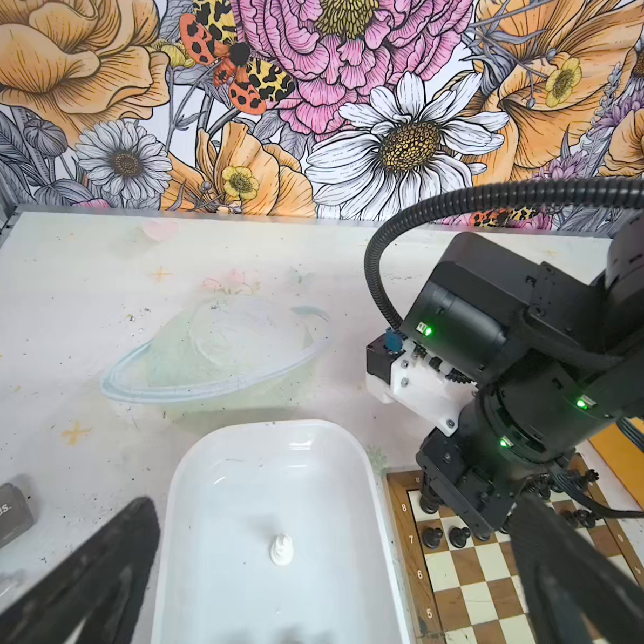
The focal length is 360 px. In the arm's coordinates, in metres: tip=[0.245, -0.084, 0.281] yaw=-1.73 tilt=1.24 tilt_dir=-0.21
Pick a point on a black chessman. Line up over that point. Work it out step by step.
Black chessman: pixel (455, 538)
Spot straight below the gripper: (275, 633)
Error right in the picture ~ 0.157 m
Error up in the picture ~ 0.063 m
Picture right, in the arm's axes = (cos(yaw), sin(yaw)) = (cos(-1.73), sin(-1.73)) = (-0.159, -0.987)
Picture up, in the arm's axes = (-sin(yaw), cos(yaw)) = (0.987, -0.159)
Move = error right * picture right + error up * picture up = 0.157 * (-0.159, -0.987) + 0.063 * (0.987, -0.159) = (0.037, -0.165) m
Goal = tip + move = (0.245, -0.084) + (0.037, -0.165) = (0.282, -0.249) m
Distance to move = sqrt(0.037**2 + (-0.165)**2) = 0.169 m
Lined up already (within 0.02 m)? 0.169 >= 0.02, so no
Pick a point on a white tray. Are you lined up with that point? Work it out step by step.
White tray: pixel (265, 480)
Spot straight below the gripper: (275, 633)
Error right in the picture ~ -0.022 m
Error up in the picture ~ 0.108 m
Picture right, in the arm's axes = (cos(yaw), sin(yaw)) = (cos(-1.73), sin(-1.73)) = (-0.159, -0.987)
Picture up, in the arm's axes = (-sin(yaw), cos(yaw)) = (0.987, -0.159)
Move = error right * picture right + error up * picture up = -0.022 * (-0.159, -0.987) + 0.108 * (0.987, -0.159) = (0.110, 0.005) m
Goal = tip + move = (0.245, -0.084) + (0.110, 0.005) = (0.355, -0.079) m
Distance to move = sqrt(0.110**2 + 0.005**2) = 0.110 m
Lined up (within 0.02 m)? 0.110 >= 0.02, so no
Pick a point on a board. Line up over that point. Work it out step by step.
Board: pixel (463, 583)
Spot straight below the gripper: (275, 633)
Error right in the picture ~ 0.159 m
Error up in the picture ~ 0.032 m
Picture right, in the arm's axes = (cos(yaw), sin(yaw)) = (cos(-1.73), sin(-1.73)) = (-0.159, -0.987)
Picture up, in the arm's axes = (-sin(yaw), cos(yaw)) = (0.987, -0.159)
Move = error right * picture right + error up * picture up = 0.159 * (-0.159, -0.987) + 0.032 * (0.987, -0.159) = (0.006, -0.162) m
Goal = tip + move = (0.245, -0.084) + (0.006, -0.162) = (0.251, -0.246) m
Distance to move = sqrt(0.006**2 + (-0.162)**2) = 0.162 m
Lined up already (within 0.02 m)? 0.162 >= 0.02, so no
